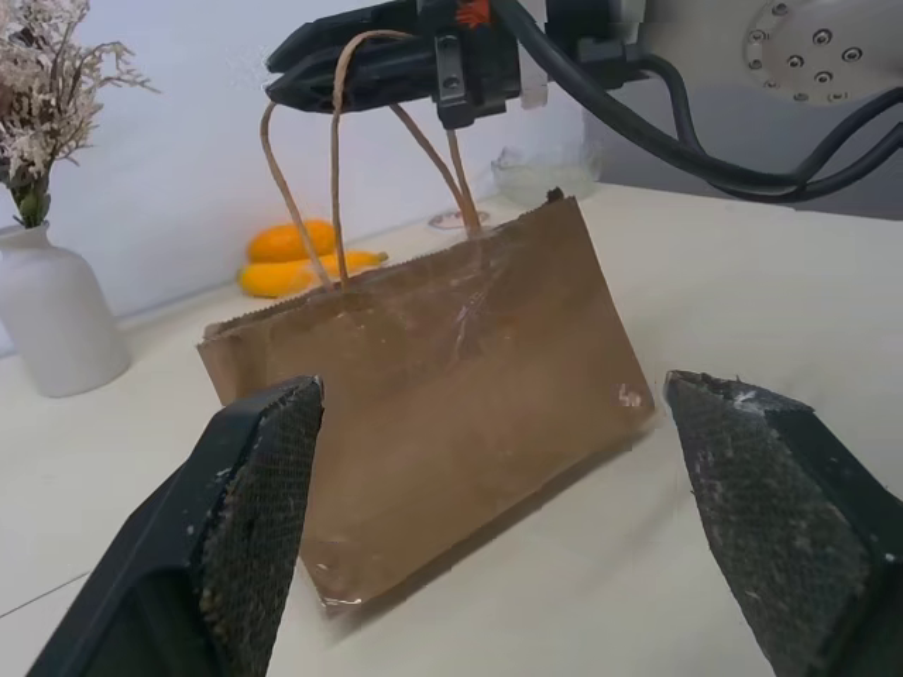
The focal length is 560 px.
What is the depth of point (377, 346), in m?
0.25
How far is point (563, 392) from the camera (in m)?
0.28
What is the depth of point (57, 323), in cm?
46.3
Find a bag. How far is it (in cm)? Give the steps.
Position in the image: (474, 363)
Edges: (385, 269), (484, 526)
Size in pixels = sqrt((484 - 385)^2 + (526 - 269)^2) = 275 px
Physical size: about 12.9 cm
Depth = focal length * physical size / size in pixels = 560 * 12.9 / 275 = 26.3 cm
